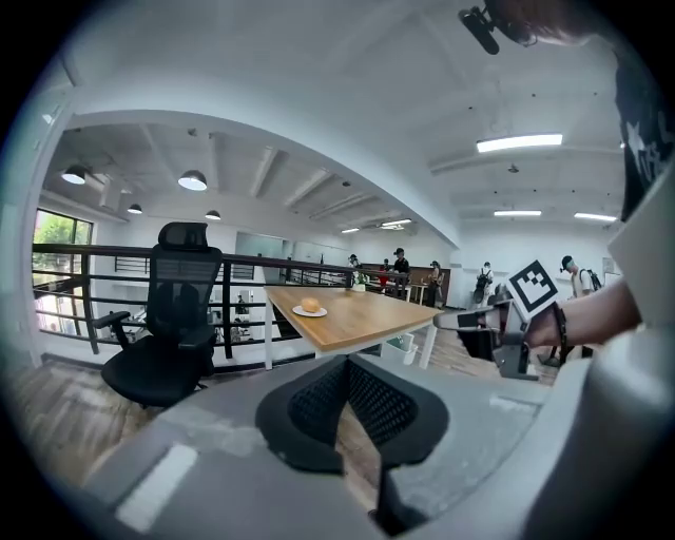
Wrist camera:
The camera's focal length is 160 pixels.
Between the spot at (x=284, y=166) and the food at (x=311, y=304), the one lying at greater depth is the spot at (x=284, y=166).
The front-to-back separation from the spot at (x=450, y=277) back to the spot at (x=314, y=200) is 0.86 metres.
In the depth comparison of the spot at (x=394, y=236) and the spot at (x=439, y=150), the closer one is the spot at (x=439, y=150).
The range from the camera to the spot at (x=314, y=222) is 6.66 metres.
